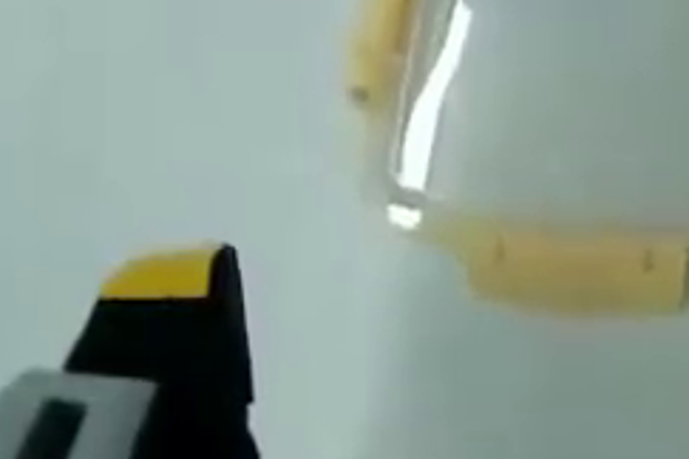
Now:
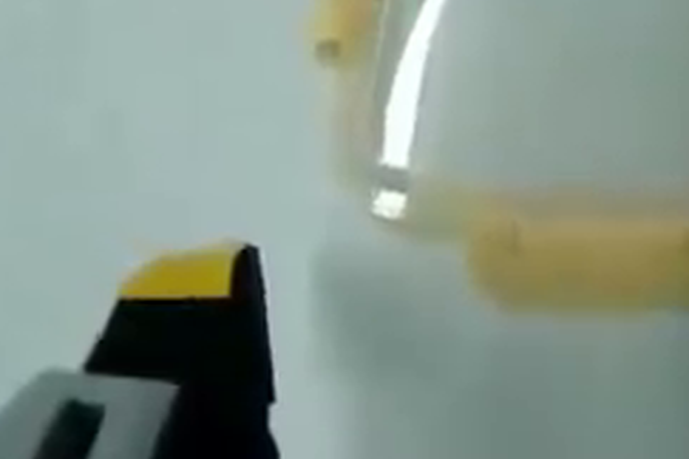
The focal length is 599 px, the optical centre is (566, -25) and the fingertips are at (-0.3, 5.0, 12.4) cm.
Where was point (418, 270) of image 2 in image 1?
[425, 278]
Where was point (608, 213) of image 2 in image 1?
[581, 235]
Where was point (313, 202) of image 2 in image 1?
[339, 219]
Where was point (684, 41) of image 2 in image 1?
[653, 95]
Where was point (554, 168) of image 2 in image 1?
[540, 197]
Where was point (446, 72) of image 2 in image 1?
[457, 115]
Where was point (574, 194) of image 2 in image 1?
[555, 218]
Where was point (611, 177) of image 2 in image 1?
[585, 206]
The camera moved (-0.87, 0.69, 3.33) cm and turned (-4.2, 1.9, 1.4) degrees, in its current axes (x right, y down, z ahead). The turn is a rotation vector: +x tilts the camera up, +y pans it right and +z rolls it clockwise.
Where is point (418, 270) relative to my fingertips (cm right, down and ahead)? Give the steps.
In image 1: (425, 278)
Lens distortion: too large to triangulate
Depth ≈ 13.0 cm
Right of the camera ≈ -3.6 cm
Down from the camera ≈ 7.2 cm
From the fingertips = (right, down, depth) - fingertips = (-3.6, 7.2, 13.0) - (-0.3, 5.0, 12.4) = (-3.3, 2.2, 0.6) cm
Between the fingers? no
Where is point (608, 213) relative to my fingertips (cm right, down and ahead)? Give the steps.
In image 1: (581, 235)
Lens distortion: large, but it mostly cancels out here
Without the rotation = (581, 235) rotated by (4.2, -1.9, -1.4) degrees = (567, 184)
Shift in x = 567 - 608 = -41 px
Pixels from centre = 567 - 566 = 1 px
Depth = (focal length * move right - pixels from centre * move ahead) / shift = (599 * (-0.87) - 1 * 3.33) / (-41) = (-521.13 - 3.33) / (-41) = -524.46 / (-41) = 12.8 cm
Right of the camera ≈ 0.9 cm
Down from the camera ≈ 5.4 cm
From the fingertips = (right, down, depth) - fingertips = (0.9, 5.4, 12.8) - (-0.3, 5.0, 12.4) = (1.2, 0.4, 0.4) cm
Between the fingers? yes
